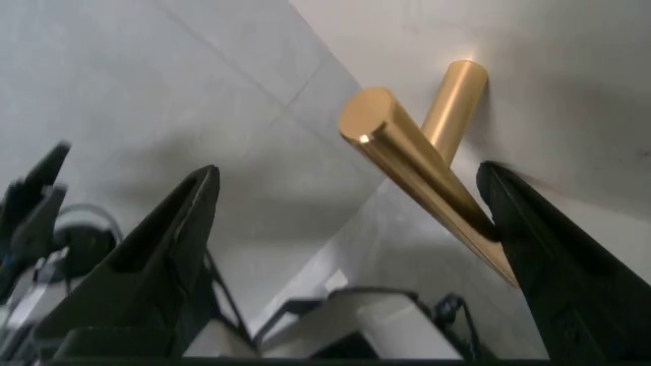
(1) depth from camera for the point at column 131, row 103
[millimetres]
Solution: 518
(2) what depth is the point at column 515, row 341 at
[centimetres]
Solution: 61
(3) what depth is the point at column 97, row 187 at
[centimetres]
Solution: 58
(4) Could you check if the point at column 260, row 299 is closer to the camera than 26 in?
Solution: nope
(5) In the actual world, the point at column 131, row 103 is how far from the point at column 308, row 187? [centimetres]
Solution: 39
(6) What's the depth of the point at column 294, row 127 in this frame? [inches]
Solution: 26
